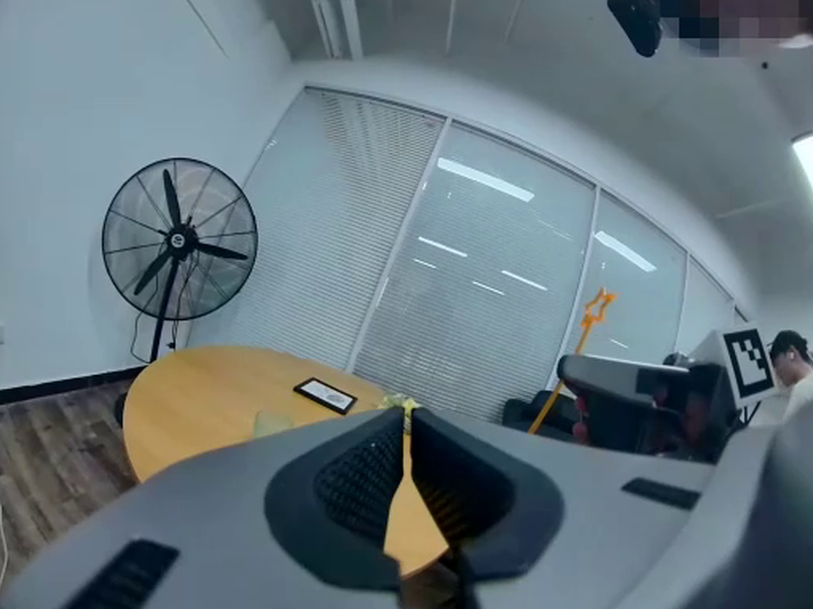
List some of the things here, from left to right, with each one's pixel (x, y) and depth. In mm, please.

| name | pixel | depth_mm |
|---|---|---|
| black framed card | [314, 389] | 803 |
| black office chair | [517, 413] | 1108 |

